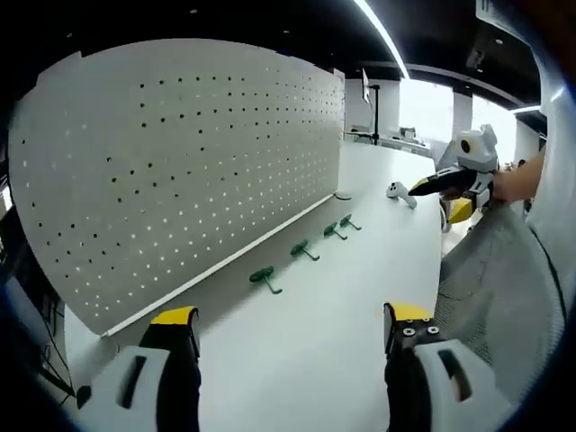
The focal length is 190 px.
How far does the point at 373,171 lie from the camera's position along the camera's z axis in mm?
857

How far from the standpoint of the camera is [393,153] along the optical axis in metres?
1.419

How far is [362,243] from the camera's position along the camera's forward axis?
378mm

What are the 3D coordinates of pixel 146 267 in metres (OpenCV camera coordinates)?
(-0.206, 0.068, 0.208)

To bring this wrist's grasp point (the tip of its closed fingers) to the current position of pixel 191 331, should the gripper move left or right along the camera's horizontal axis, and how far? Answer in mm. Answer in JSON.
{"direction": "left", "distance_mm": 48}

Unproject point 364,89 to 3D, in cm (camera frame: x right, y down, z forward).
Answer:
(74.3, -132.2, 149.3)

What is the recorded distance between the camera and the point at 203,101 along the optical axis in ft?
0.659

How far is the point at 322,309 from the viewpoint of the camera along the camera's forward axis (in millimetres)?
249

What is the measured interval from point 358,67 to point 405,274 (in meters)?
5.525

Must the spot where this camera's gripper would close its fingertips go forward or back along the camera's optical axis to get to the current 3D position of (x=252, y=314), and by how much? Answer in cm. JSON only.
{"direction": "forward", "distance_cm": 11.8}

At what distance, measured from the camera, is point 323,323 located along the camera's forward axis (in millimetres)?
228

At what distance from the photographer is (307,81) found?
13.12 inches

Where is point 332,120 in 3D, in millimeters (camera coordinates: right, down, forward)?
(114, -272, 459)

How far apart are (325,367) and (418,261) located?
0.276 m

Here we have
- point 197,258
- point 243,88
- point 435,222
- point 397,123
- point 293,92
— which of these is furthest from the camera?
point 397,123

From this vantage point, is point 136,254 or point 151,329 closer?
point 151,329

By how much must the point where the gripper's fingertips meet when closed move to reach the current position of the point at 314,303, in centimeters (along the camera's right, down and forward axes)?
(3.7, 7.2, 13.4)

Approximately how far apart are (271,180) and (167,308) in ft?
0.976

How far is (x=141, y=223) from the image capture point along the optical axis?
0.625ft

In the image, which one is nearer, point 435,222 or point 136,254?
point 136,254

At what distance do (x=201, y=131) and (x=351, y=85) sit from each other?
18.106ft

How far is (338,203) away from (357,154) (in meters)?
0.880

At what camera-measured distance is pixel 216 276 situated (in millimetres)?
304

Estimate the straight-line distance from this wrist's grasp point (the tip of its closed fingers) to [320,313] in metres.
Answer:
0.150

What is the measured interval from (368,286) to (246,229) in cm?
23.9

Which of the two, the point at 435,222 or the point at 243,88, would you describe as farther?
the point at 435,222

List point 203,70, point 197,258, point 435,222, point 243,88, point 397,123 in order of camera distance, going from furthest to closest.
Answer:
point 397,123 > point 435,222 > point 197,258 > point 243,88 > point 203,70
